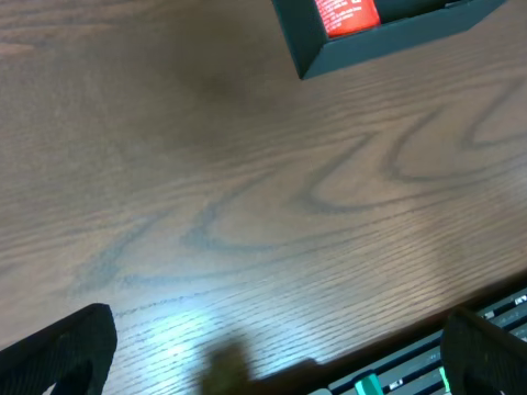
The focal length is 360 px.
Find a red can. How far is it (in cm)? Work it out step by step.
Position in the image: (340, 20)
Opposite edges: (322, 18), (379, 18)
Apparent span = 379 - 322 = 57 px
Actual span ≈ 5.0 cm
Distance from the camera = focal length * actual span / apparent span = 360 * 5.0 / 57 = 31.6 cm
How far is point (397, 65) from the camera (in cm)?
37.9
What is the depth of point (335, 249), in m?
0.36
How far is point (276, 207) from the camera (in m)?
0.35
